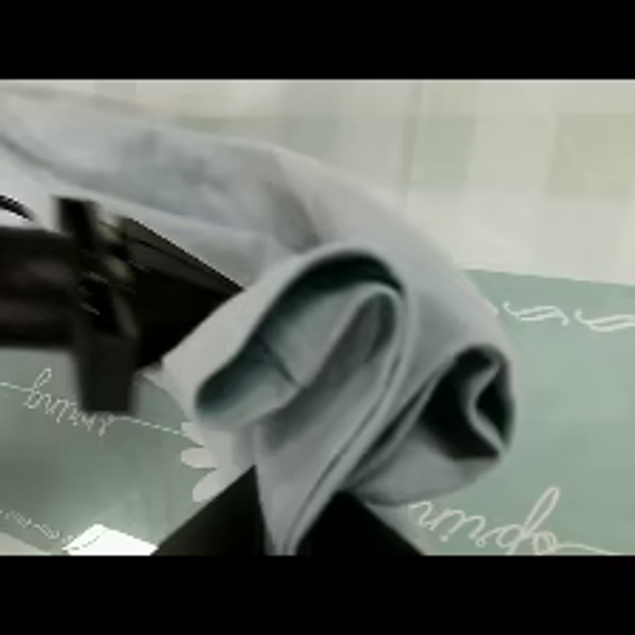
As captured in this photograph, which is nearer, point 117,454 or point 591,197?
point 591,197

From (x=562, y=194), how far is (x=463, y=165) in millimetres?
53

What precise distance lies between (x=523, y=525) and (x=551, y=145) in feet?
0.65

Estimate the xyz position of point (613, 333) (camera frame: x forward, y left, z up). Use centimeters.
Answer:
(32.2, -16.7, 1.0)

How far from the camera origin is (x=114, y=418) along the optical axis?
496 mm

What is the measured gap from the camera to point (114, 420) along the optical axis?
497 mm

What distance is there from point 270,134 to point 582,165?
0.18m

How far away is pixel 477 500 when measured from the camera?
1.197ft

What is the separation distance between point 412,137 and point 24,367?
36.2 centimetres

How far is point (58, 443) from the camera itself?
529mm

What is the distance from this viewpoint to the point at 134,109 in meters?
0.45

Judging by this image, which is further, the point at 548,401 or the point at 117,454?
the point at 117,454

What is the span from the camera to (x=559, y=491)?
0.34m

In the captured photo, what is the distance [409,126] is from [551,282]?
0.12 m

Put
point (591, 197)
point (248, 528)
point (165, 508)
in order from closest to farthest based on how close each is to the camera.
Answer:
point (248, 528), point (591, 197), point (165, 508)

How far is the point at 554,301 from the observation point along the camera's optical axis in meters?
0.34

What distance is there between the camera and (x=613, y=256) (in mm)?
320

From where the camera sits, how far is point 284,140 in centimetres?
40.0

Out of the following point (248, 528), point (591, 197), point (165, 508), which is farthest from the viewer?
point (165, 508)

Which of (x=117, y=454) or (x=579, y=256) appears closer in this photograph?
(x=579, y=256)

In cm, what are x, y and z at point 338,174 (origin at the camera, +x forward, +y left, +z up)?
(38.6, -3.7, 10.6)

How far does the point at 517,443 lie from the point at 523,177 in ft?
0.46

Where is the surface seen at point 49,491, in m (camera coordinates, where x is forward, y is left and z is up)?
(0.540, 0.188, -0.116)
